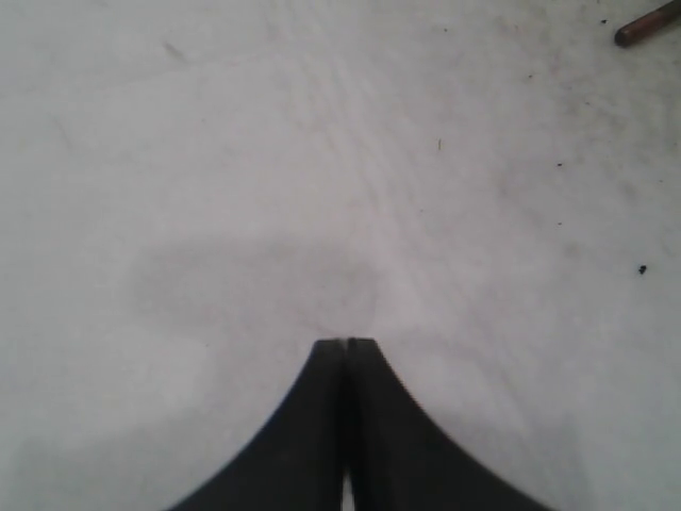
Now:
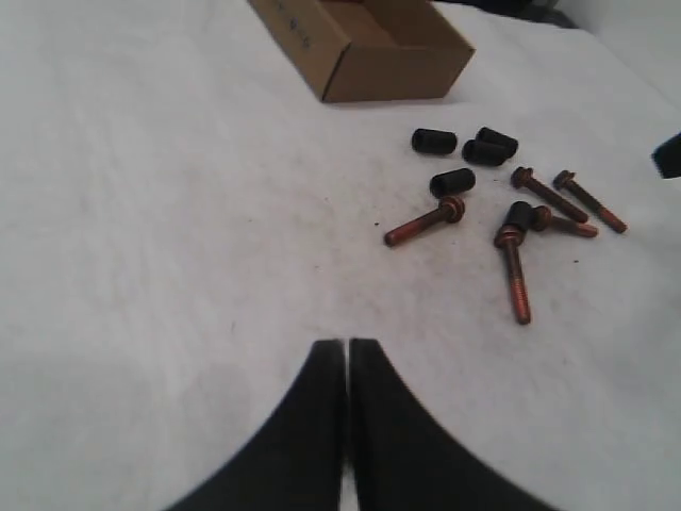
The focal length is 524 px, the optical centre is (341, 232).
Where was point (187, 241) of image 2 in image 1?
[380, 60]
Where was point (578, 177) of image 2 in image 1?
out of view
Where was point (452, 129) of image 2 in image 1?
out of view
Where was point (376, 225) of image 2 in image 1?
[602, 22]
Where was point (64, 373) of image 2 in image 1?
[279, 194]
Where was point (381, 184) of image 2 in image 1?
out of view
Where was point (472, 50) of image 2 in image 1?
out of view
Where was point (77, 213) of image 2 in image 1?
[266, 40]
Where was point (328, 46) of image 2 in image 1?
out of view
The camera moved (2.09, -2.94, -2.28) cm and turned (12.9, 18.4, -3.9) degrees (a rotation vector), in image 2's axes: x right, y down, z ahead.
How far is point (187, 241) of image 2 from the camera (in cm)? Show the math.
Same point in image 1: (380, 60)
Lens distortion: small
Without the rotation = (380, 60) rotated by (-12.9, -18.4, 3.9) degrees = (218, 179)
Shift in y = 179 - 241 = -62 px
Pixels from centre = 179 - 232 = -53 px
Depth = (focal length × move down - pixels from centre × move ahead) / shift = (524 × (-2.94) - (-53) × (-2.28)) / (-62) = (-1540.56 - 120.84) / (-62) = -1661.4 / (-62) = 26.8 cm
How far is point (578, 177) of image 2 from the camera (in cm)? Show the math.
Same point in image 1: out of view, so can't triangulate
Depth by eye ≈ 49.7 cm
